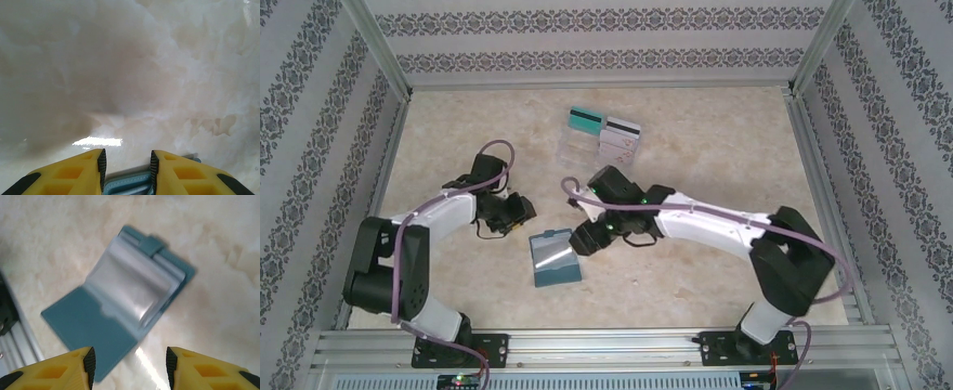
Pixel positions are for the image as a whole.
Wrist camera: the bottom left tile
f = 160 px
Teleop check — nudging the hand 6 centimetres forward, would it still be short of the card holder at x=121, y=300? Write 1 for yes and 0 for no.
1
